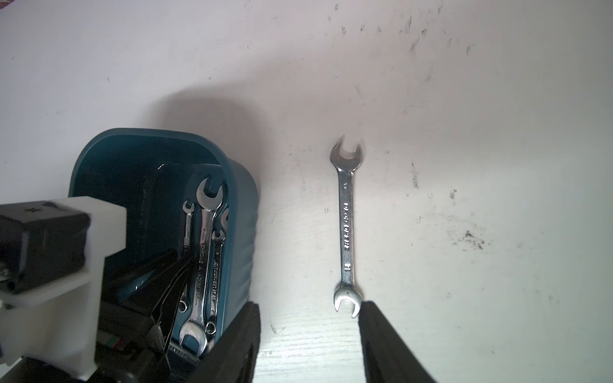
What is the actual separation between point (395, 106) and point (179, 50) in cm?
25.4

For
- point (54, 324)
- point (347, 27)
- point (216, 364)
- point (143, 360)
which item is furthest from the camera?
point (347, 27)

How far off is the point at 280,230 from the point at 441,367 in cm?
17.7

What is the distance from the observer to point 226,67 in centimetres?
24.0

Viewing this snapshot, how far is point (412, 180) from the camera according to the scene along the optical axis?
7.59 inches

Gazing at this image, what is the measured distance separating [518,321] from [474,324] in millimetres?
32

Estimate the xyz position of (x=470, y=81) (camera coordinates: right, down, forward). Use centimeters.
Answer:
(14.4, -8.9, 18.8)

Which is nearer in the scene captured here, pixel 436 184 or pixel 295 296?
pixel 436 184

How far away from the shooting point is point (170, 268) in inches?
7.76

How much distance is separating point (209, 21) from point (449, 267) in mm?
344

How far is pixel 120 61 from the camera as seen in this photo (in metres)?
0.273

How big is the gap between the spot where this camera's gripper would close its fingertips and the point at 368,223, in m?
0.120

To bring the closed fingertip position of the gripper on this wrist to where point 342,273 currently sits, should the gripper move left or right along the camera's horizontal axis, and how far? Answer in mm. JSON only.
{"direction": "right", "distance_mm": 33}

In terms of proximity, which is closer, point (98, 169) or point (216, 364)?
point (216, 364)

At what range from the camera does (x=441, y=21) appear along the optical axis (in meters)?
0.195

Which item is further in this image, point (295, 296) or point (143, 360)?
point (295, 296)

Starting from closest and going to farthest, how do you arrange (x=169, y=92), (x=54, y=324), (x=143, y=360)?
(x=54, y=324) → (x=143, y=360) → (x=169, y=92)

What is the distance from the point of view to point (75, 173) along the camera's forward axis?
18.9 centimetres

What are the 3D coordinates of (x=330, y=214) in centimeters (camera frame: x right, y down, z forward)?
(2.4, 2.1, 20.6)

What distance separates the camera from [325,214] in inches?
8.15

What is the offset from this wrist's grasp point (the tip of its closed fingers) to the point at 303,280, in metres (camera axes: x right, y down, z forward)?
(-0.003, 0.031, 0.113)

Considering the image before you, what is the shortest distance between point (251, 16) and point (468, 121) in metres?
0.241

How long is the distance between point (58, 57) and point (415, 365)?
1.619 feet

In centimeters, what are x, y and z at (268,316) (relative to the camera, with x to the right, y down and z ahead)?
(-3.7, 11.7, 21.4)

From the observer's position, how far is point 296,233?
0.212 m

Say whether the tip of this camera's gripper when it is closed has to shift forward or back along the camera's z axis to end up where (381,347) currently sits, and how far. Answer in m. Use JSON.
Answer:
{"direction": "back", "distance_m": 0.026}

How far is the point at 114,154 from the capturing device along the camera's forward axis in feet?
0.671
